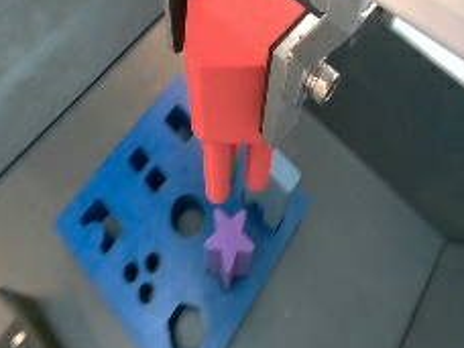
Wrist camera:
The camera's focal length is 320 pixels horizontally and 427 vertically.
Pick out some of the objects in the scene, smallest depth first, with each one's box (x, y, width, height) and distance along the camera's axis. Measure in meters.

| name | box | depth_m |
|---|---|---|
| purple star block | [204, 208, 50, 83] | 0.277 |
| light blue block | [244, 149, 57, 81] | 0.334 |

